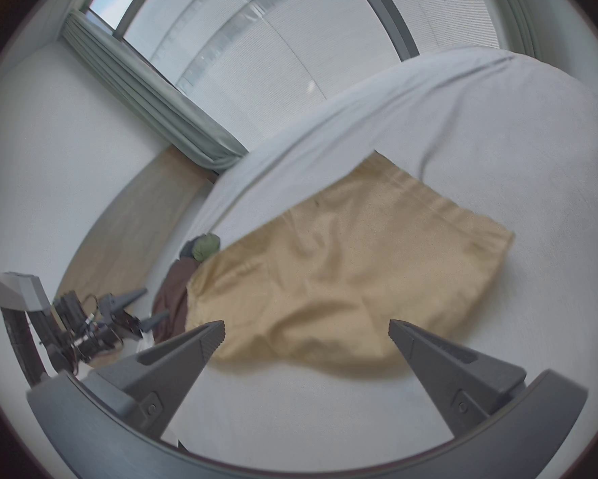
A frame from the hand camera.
Is it the point at column 404, row 331 or the point at column 240, row 172 that's farther from the camera? Answer: the point at column 240, row 172
Is the point at column 194, row 155 or is the point at column 346, row 223 the farther one from the camera? Answer: the point at column 194, row 155
Kindly provide the distance between the point at column 346, row 223 and the point at column 404, row 331. Answer: 18.5 cm
How much is the distance from the point at column 268, row 181 to the point at column 194, row 155? Answer: 96.3 cm
Am I right that the point at column 378, row 314 is closer to the camera than the point at column 268, row 181, or not? Reply YES or NO. Answer: YES
Estimate how far the point at column 240, row 172 lies from the point at column 393, row 84 in the physical scene. Answer: 85.9 cm
